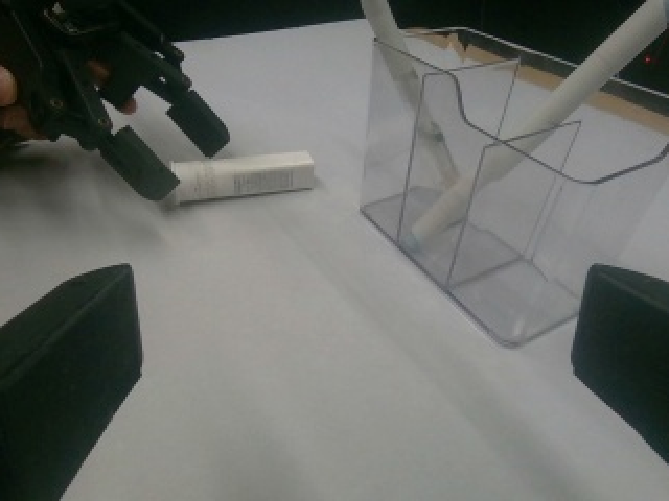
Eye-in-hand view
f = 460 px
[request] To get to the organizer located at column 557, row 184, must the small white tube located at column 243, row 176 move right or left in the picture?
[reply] right
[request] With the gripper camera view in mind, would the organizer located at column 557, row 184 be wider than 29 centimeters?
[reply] no
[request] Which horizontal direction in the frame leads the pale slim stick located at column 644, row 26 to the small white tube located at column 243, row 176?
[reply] left
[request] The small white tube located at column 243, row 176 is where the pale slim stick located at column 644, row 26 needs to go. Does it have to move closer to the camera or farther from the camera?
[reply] farther
